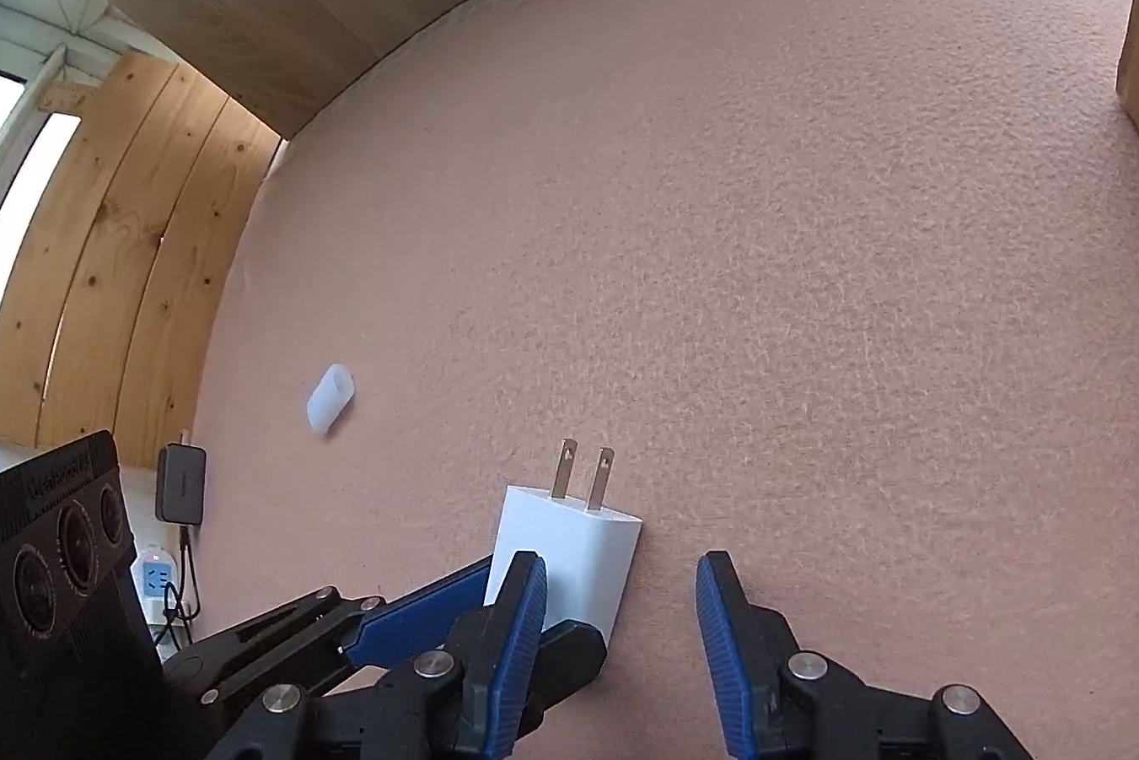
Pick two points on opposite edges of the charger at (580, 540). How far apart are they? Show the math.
Actual span: about 3.7 cm
Opposite edges: (500, 518), (634, 555)
Apparent span = sqrt((634 - 500)^2 + (555 - 518)^2) = 139 px
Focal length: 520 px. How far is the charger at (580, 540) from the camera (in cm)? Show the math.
Depth = focal length * actual span / apparent span = 520 * 3.7 / 139 = 13.8 cm
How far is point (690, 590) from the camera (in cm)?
13.3
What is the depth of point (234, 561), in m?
0.281
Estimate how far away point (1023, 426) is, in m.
0.098
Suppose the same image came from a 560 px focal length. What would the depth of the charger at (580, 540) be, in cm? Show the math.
Depth = focal length * actual span / apparent span = 560 * 3.7 / 139 = 14.9 cm
